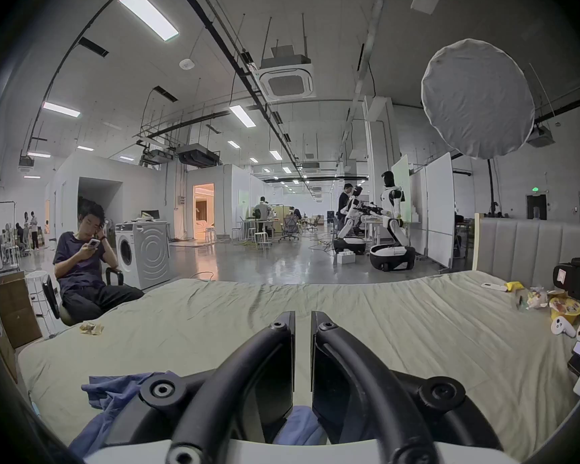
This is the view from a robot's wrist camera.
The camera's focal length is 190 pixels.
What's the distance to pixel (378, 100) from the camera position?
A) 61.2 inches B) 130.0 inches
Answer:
B)
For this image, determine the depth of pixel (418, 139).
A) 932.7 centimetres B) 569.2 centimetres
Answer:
B)
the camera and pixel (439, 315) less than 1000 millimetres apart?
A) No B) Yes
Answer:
B)
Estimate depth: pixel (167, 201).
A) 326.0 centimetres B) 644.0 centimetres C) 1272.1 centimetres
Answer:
B)
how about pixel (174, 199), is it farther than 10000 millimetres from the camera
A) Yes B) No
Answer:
B)
